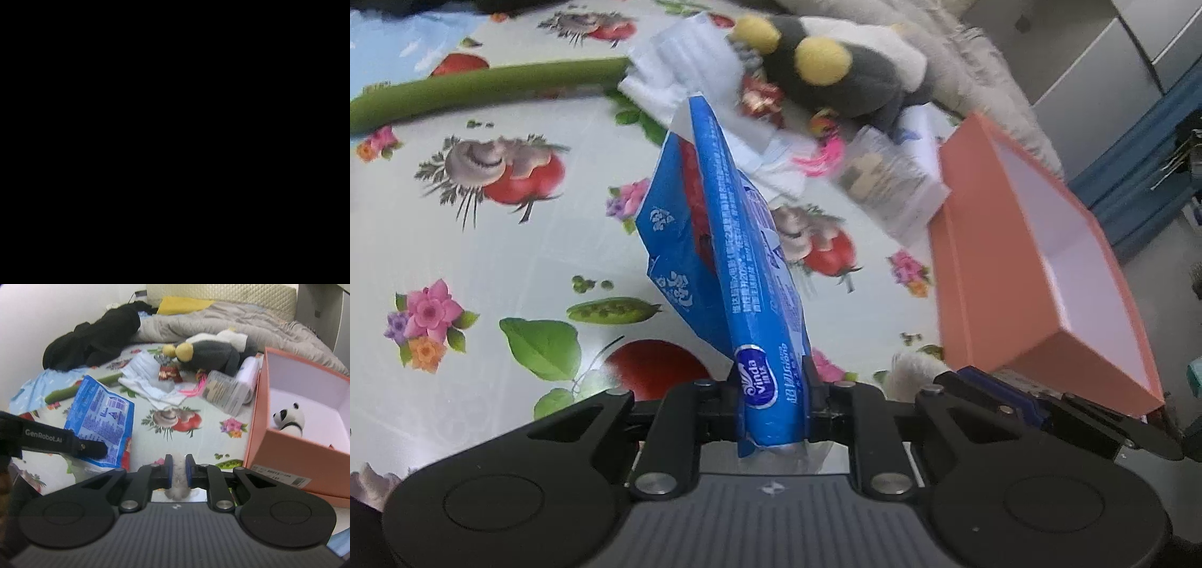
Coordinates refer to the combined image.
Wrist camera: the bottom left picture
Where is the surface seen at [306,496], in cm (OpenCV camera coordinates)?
(6.2, 3.7, 5.3)

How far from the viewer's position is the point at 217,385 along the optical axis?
371mm

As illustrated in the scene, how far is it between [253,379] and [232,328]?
237mm

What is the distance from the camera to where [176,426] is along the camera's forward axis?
0.33m

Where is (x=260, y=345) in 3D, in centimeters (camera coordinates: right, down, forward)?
(35.9, -32.5, 58.7)

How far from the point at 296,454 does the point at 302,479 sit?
5.4cm

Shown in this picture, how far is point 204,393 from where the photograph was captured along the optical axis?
1.280ft

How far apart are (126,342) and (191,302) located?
49.79 inches

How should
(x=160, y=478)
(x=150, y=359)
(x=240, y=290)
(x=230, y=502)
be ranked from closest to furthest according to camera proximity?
(x=230, y=502) → (x=160, y=478) → (x=150, y=359) → (x=240, y=290)

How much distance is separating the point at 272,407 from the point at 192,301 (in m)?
1.72

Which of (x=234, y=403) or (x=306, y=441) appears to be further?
(x=234, y=403)

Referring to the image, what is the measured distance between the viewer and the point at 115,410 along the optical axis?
0.23 meters

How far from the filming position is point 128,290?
1.59 m

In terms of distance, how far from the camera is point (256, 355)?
551mm

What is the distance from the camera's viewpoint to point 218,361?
41.8 centimetres

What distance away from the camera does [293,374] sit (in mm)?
363

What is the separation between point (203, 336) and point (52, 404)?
0.52 metres

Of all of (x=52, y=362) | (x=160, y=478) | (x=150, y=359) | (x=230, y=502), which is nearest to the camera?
(x=230, y=502)

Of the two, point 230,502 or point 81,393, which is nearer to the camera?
point 230,502

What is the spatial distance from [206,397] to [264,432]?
24.2 centimetres

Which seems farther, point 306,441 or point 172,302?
point 172,302

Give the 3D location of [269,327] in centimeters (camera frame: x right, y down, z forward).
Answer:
(52.7, -53.3, 70.5)

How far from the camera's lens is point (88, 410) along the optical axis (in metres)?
0.19
